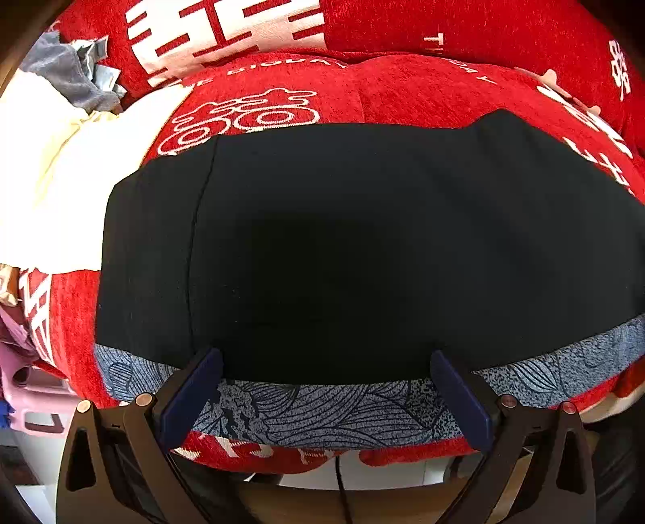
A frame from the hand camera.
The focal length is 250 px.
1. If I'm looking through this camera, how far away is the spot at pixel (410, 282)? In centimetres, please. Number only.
11.2
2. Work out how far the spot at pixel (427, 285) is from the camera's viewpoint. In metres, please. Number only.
0.111
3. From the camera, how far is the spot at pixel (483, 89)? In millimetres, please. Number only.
201
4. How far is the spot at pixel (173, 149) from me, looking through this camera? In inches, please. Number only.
7.2
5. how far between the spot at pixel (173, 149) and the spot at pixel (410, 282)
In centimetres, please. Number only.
23.2
